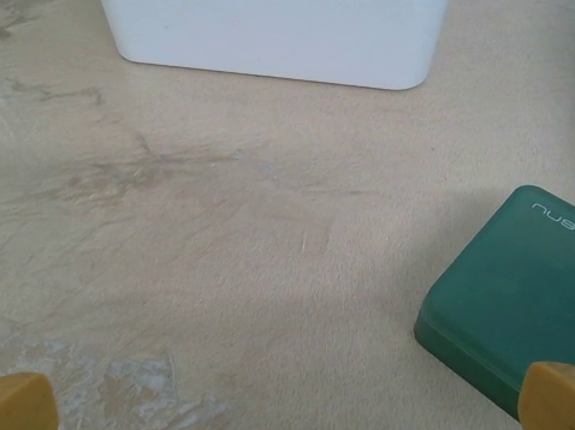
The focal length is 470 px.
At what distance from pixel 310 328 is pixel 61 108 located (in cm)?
17.2

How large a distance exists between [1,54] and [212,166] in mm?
161

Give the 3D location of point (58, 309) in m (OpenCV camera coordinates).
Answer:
(-0.084, 0.035, 0.170)

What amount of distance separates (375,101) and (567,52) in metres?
0.115

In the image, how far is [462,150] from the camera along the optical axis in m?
0.215

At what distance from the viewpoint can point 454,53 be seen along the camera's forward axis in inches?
10.24

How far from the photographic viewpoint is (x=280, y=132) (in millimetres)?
225

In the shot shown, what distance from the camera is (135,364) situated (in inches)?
6.20

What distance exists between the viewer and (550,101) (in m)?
0.234

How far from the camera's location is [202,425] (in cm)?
14.5

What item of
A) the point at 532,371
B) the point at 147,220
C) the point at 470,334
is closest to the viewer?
the point at 532,371

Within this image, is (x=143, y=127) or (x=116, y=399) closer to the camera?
(x=116, y=399)

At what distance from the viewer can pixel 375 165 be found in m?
0.211

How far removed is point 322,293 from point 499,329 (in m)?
0.060

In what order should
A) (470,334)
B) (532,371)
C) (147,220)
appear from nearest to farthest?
(532,371) < (470,334) < (147,220)

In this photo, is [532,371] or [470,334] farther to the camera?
[470,334]

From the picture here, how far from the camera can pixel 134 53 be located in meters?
0.258

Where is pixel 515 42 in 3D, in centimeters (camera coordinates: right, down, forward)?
(12.7, -9.6, 26.5)

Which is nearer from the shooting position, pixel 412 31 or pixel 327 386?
pixel 327 386

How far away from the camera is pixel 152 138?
0.223 m

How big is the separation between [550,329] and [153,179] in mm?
161

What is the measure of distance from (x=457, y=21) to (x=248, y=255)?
0.199 m

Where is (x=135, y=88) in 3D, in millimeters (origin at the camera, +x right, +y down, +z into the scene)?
(-80, -67, 247)
